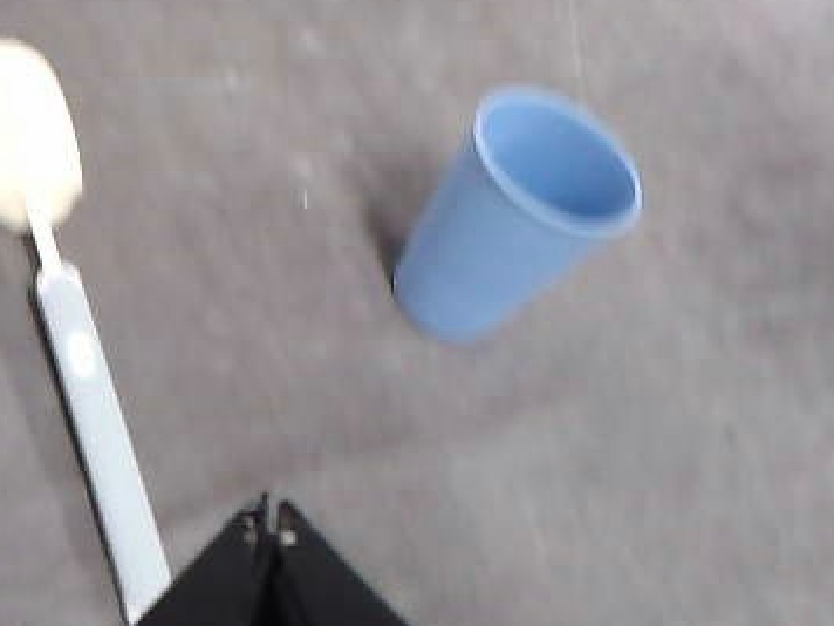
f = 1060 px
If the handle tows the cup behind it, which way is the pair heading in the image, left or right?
left
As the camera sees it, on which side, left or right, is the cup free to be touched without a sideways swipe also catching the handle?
right
